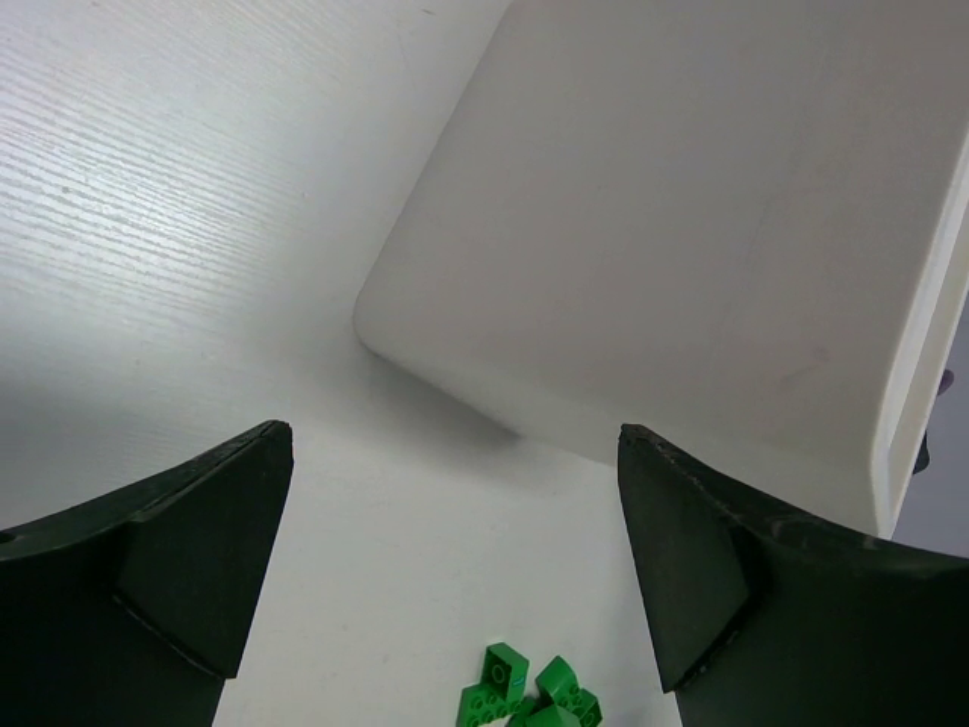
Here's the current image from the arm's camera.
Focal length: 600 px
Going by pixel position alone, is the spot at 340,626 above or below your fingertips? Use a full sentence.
In the image, the spot at 340,626 is below the fingertips.
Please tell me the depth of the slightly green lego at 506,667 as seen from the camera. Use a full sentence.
Measured from the camera, the slightly green lego at 506,667 is 47.3 centimeters away.
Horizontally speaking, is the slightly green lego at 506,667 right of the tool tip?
Yep
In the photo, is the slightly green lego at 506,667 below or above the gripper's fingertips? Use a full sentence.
The slightly green lego at 506,667 appears below the gripper's fingertips in the photo.
